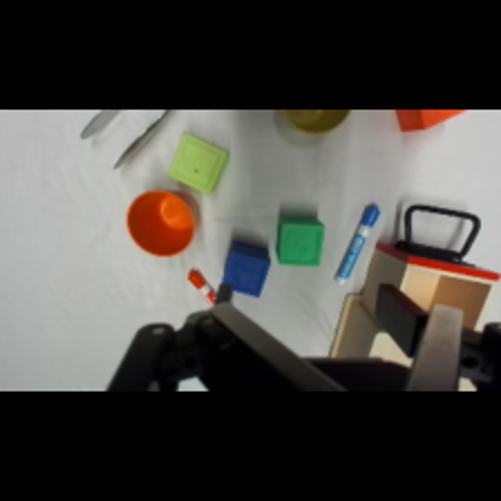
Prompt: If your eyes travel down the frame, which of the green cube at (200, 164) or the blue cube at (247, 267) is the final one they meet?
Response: the blue cube

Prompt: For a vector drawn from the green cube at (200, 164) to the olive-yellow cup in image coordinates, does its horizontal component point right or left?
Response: right

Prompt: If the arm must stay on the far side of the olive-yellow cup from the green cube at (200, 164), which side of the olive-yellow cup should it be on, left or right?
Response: right

